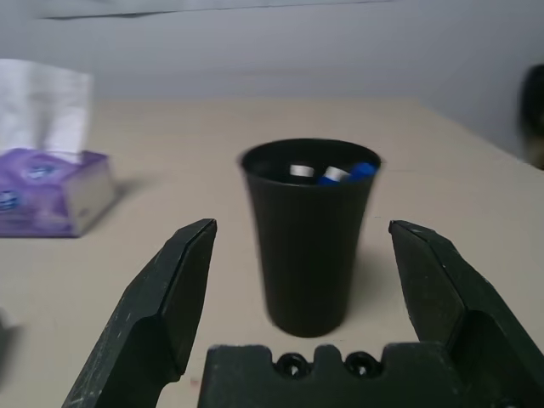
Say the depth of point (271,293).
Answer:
about 22.3cm
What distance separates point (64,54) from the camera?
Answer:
about 137.6cm
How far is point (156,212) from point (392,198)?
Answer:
about 28.5cm
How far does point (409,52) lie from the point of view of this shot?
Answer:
about 130.6cm
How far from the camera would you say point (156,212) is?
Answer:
about 39.2cm
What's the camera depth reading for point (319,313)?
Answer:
about 21.4cm
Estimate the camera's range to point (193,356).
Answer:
about 20.9cm
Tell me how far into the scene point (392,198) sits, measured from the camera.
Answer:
about 41.3cm
